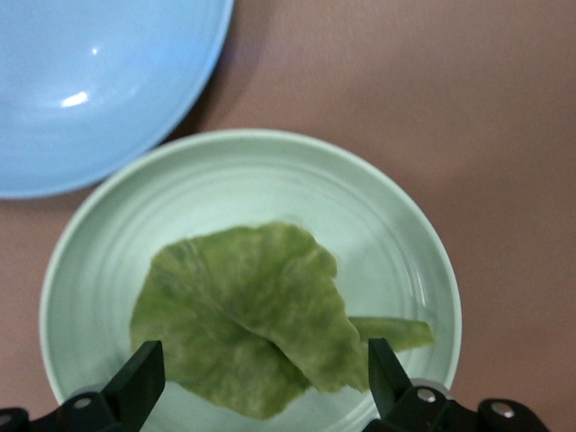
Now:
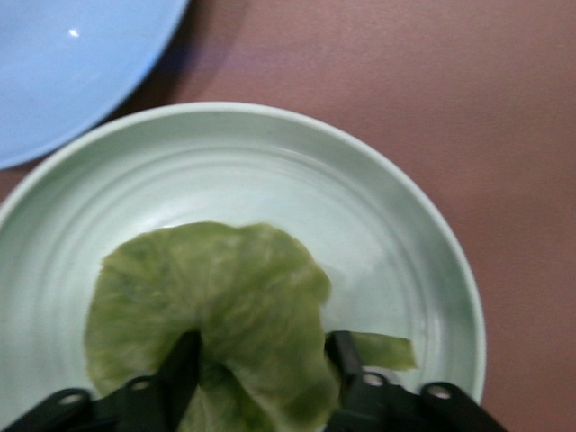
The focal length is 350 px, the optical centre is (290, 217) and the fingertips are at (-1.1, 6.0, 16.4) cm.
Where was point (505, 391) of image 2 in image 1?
[482, 351]
